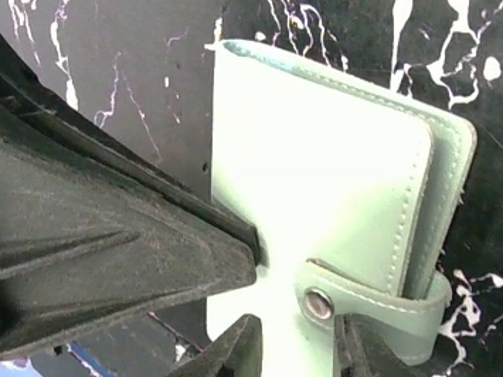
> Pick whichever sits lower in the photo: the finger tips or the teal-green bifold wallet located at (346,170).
The finger tips
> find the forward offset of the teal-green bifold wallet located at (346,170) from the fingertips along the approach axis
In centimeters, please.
2.3 cm
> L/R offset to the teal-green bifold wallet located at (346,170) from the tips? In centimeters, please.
Right: 1.3 cm
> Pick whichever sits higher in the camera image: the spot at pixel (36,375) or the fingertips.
The fingertips
